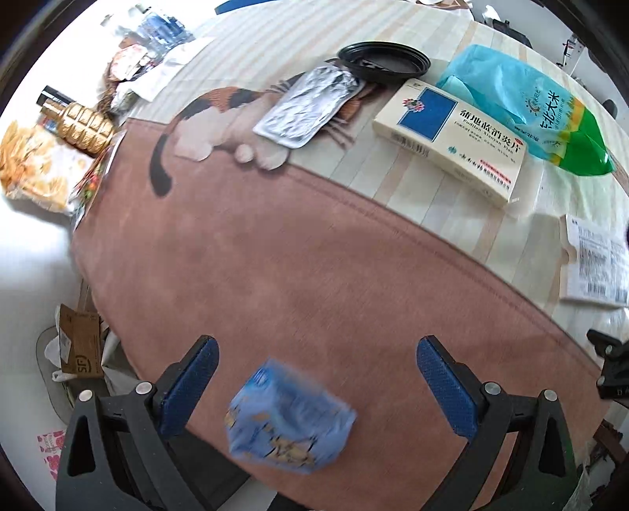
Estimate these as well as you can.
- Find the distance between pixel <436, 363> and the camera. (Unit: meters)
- Approximately 0.086m
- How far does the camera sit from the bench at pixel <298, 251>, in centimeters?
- Approximately 18.1cm
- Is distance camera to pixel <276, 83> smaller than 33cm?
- Yes
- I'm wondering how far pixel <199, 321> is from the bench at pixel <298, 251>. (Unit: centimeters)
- Approximately 11.2cm
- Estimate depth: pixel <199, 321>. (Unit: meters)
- Approximately 0.198m
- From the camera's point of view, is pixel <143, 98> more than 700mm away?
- No
